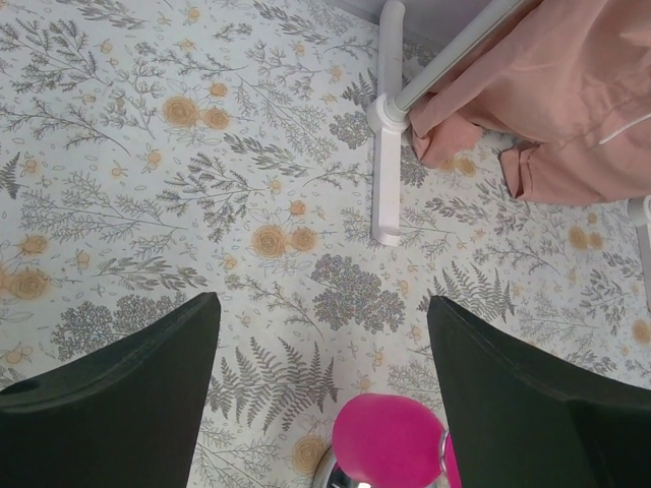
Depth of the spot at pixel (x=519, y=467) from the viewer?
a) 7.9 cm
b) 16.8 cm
a
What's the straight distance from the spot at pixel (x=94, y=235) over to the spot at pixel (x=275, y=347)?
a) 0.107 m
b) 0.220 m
b
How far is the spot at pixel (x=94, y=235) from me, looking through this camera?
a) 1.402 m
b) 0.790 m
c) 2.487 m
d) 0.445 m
d
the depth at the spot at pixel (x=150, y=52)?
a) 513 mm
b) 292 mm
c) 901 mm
a
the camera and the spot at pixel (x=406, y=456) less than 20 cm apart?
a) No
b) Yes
a
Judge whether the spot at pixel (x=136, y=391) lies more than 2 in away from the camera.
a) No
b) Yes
b
